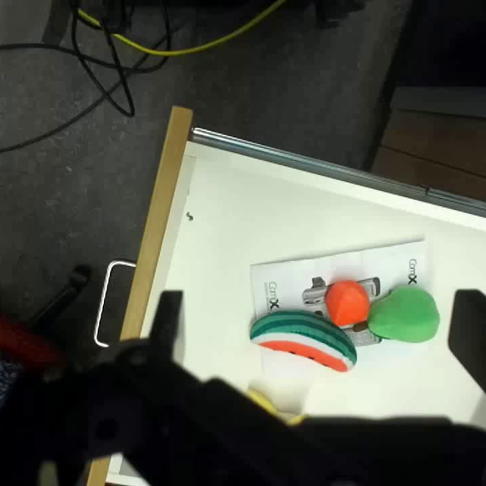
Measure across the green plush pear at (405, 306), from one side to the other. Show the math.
Actual size ≈ 6.5 cm
Edges: (400, 340), (409, 285)
Apparent size = sqrt((409 - 400)^2 + (340 - 285)^2) = 56 px
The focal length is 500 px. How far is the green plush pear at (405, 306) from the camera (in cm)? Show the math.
Distance = focal length * actual size / apparent size = 500 * 6.5 / 56 = 58.0 cm
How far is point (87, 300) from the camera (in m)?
1.373
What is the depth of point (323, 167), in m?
0.520
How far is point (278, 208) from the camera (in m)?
0.565
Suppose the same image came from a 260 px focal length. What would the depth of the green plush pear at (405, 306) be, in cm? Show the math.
Distance = focal length * actual size / apparent size = 260 * 6.5 / 56 = 30.2 cm
